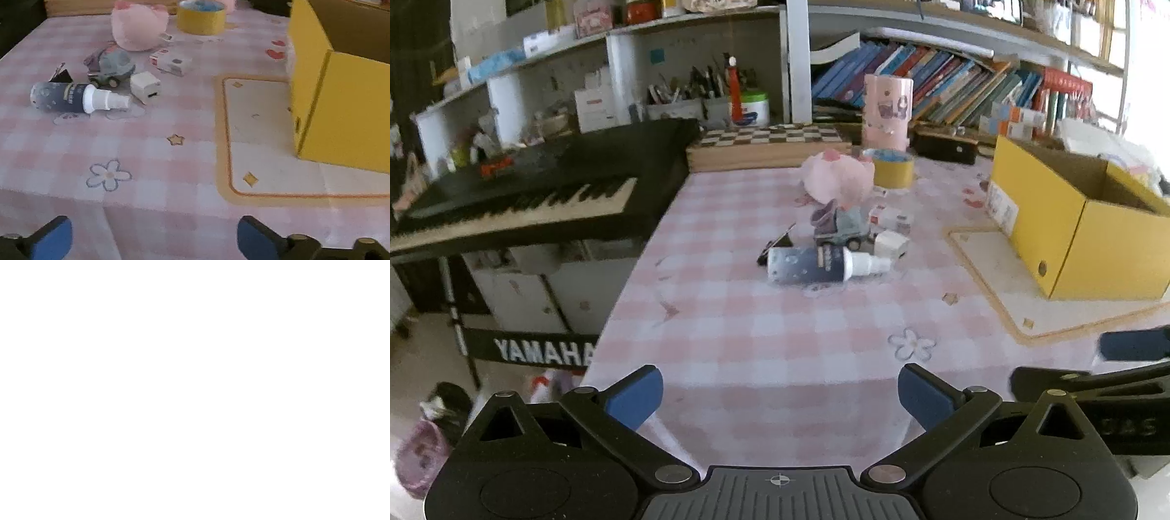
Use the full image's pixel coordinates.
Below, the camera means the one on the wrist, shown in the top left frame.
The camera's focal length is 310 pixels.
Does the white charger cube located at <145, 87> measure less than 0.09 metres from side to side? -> Yes
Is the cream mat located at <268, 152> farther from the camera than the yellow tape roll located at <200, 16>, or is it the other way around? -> The yellow tape roll
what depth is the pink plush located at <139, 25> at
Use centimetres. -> 40.9 centimetres
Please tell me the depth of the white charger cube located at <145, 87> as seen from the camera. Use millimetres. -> 344 millimetres
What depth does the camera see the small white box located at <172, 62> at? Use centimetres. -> 39.7 centimetres
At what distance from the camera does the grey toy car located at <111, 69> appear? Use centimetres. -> 36.0 centimetres
